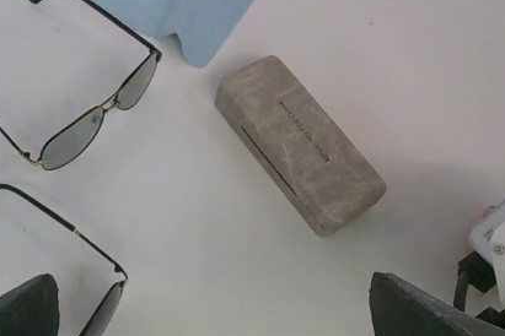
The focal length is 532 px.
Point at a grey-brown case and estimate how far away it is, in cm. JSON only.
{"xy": [300, 160], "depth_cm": 43.0}
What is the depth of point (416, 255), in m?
0.455
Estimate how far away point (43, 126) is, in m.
0.433
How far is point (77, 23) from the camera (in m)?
0.481
